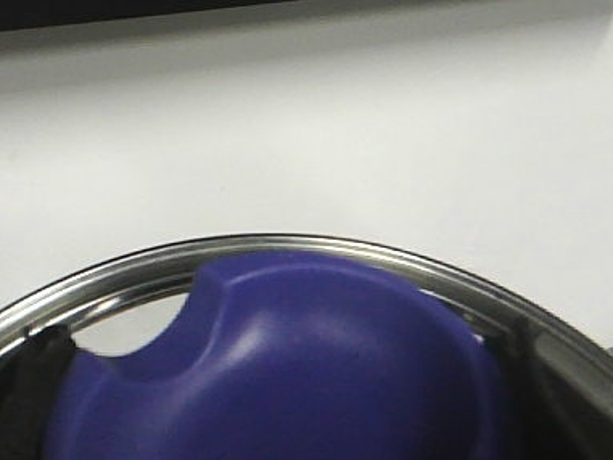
Q1. From the camera, how far is pixel column 514, row 49 in mm?
A1. 477

Q2. depth from camera for pixel column 190, row 47
Answer in mm.
A2. 395

Q3. What's the distance to pixel column 580, row 92 from the camera position in mm?
A3. 510

Q4. How far away from the viewer does pixel column 607, row 184 sit in mm?
A4. 549

Q5. Estimate the camera's range to pixel column 304, row 24. Answer in mm.
A5. 416

